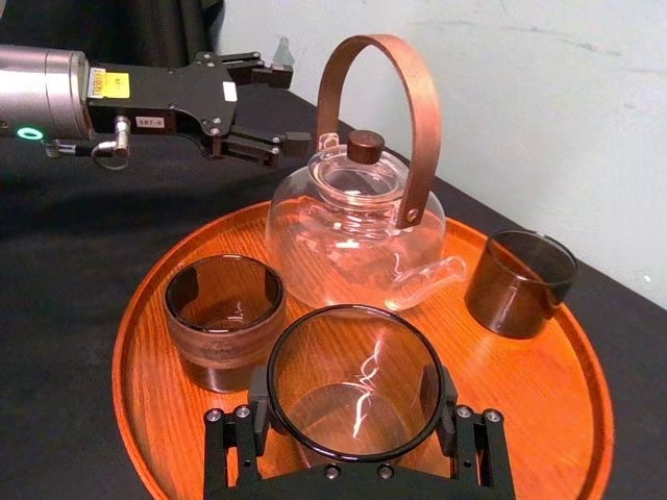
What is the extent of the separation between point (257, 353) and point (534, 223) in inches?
13.89

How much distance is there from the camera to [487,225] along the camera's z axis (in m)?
0.448

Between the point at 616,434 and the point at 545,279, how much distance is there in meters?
0.113

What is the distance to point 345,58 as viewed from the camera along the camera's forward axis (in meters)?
0.284

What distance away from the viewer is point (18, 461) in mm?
217

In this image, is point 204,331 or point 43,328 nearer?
point 204,331

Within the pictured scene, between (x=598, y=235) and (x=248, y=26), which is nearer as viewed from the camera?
(x=598, y=235)

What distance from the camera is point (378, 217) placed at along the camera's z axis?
10.90 inches

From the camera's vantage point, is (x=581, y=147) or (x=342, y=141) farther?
(x=342, y=141)

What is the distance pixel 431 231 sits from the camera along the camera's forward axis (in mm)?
294

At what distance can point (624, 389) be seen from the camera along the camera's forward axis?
0.289 m

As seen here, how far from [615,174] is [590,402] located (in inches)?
8.59

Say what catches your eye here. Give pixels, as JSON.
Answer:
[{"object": "glass", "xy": [355, 380]}]

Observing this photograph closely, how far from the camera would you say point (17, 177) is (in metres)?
0.436

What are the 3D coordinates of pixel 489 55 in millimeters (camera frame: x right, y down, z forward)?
(163, -214, 434)

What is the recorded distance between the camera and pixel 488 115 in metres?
0.455

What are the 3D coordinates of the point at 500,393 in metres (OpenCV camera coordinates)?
(0.110, 0.091, 0.273)

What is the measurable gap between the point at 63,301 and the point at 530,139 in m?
0.454
